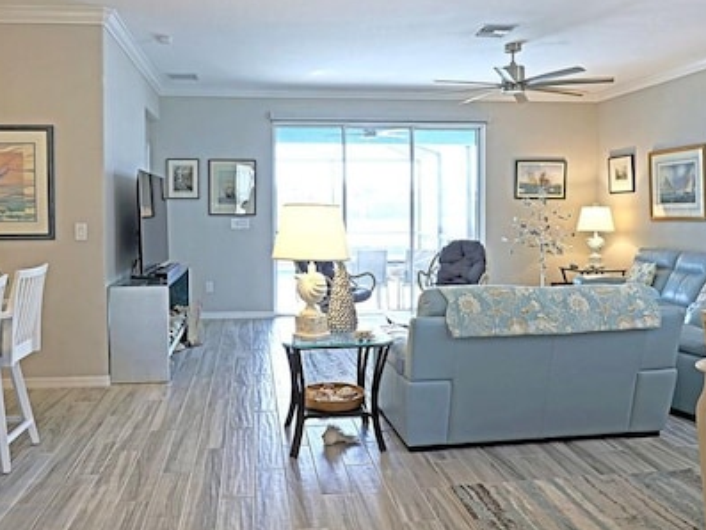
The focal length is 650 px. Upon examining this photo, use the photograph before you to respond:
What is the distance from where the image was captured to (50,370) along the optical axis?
4.56 meters

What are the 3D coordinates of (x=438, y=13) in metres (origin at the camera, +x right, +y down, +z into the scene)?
(0.59, -1.76, 4.47)

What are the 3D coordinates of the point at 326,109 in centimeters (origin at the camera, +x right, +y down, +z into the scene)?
(-32, -183, 753)

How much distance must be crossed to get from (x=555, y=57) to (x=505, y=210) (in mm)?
2369

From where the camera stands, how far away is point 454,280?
21.6 feet

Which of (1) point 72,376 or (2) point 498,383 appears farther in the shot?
(1) point 72,376

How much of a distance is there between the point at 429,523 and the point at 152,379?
2.66 meters

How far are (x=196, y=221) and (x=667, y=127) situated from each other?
5.08 metres

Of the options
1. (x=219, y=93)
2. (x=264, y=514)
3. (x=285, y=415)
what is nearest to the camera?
(x=264, y=514)

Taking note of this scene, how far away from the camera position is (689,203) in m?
6.35

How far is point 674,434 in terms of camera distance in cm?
383

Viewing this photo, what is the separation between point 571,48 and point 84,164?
4104mm

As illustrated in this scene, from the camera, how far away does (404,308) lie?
319 inches

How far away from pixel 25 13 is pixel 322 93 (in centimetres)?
374

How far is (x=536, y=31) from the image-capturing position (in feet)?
16.4

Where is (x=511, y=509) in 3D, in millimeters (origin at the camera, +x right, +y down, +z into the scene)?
(658, 1019, 2869)

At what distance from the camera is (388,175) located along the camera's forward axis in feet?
25.5

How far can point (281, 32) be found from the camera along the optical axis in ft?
16.2

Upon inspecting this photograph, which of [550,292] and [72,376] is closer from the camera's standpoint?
[550,292]

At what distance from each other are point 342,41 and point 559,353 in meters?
3.09

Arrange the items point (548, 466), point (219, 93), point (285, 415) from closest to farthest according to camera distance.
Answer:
point (548, 466), point (285, 415), point (219, 93)

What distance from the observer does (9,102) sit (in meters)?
4.32

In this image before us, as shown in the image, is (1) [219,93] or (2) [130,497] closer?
(2) [130,497]
